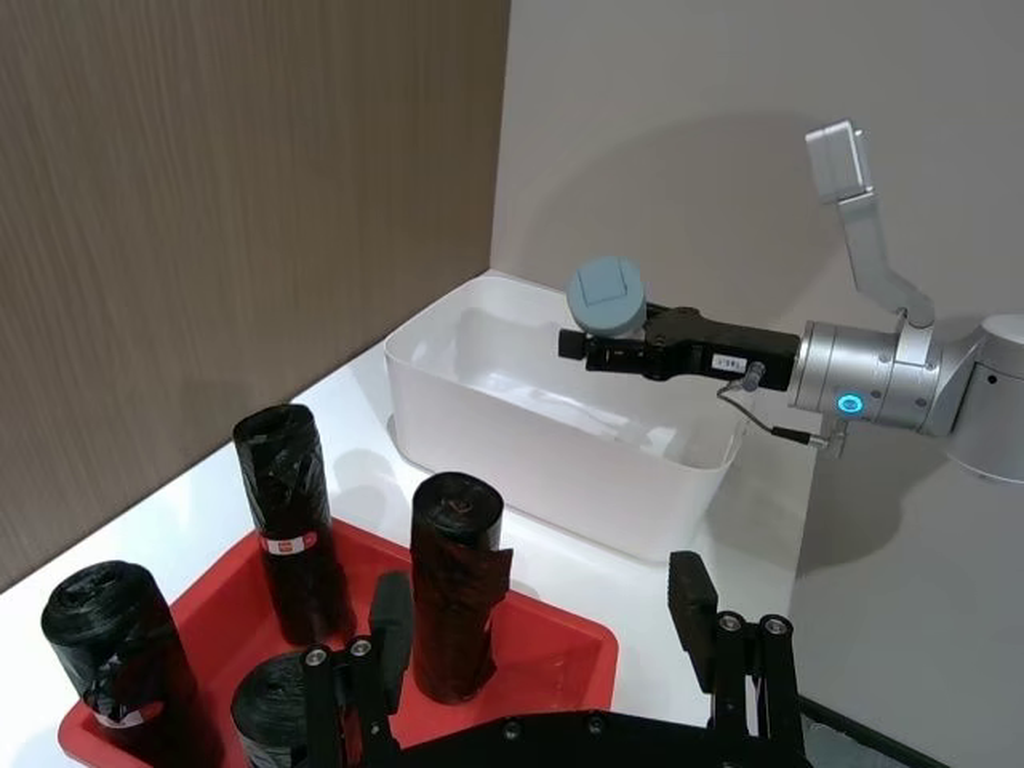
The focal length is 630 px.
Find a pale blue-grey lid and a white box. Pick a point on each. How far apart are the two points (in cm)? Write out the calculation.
Pale blue-grey lid: pixel (605, 292), depth: about 41.0 cm
White box: pixel (613, 456), depth: about 44.0 cm
Gap across the image: about 11.1 cm
Depth gap = 44.0 - 41.0 = 3.0 cm
Straight-line distance = sqrt(gap across the image^2 + depth gap^2) = sqrt(11.1^2 + 3.0^2) = 11.5 cm
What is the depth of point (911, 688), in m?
0.879
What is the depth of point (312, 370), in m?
0.642
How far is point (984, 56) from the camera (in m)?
0.557
